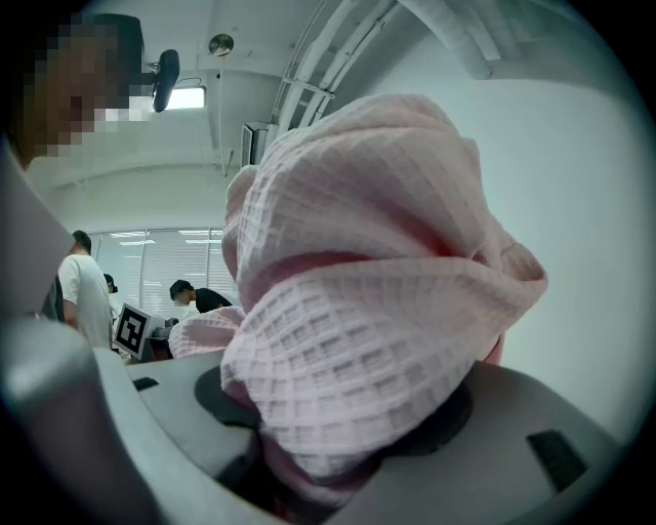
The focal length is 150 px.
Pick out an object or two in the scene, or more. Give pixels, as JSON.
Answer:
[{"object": "cloth", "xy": [369, 308]}]

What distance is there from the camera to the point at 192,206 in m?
1.774

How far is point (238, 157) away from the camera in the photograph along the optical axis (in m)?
1.847

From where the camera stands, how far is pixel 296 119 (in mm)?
1049

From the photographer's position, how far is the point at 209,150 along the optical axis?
5.280 ft

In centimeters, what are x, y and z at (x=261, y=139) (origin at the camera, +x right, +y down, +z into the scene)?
(-68.9, -123.8, 125.3)

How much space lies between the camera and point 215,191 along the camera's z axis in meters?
1.950

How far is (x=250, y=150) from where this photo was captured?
132.5 cm

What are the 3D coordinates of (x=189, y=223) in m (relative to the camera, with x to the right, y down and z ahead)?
(-2.037, -0.571, 1.752)

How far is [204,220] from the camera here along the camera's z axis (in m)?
1.872

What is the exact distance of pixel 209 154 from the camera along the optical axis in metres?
1.664
